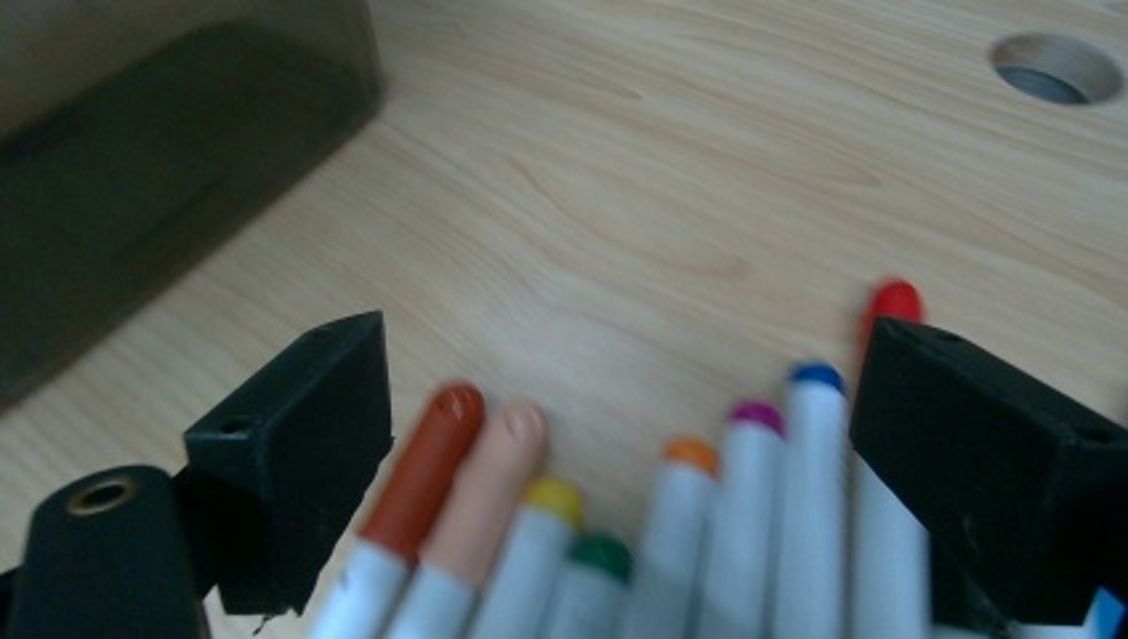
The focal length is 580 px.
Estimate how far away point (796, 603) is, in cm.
12.6
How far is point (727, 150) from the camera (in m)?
0.221
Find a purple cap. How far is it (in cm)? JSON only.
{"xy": [754, 411], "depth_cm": 15.1}
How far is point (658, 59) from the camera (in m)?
0.252
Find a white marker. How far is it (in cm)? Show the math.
Location: (738, 547)
Endpoints: (713, 518), (774, 525)
Size in the image = √((774 - 713)² + (525 - 518)²) = 61 px
True size ≈ 1.4 cm
Distance from the camera = focal length × true size / size in the image = 580 × 1.4 / 61 = 13.3 cm
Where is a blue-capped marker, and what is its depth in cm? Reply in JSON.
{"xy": [796, 603], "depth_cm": 12.6}
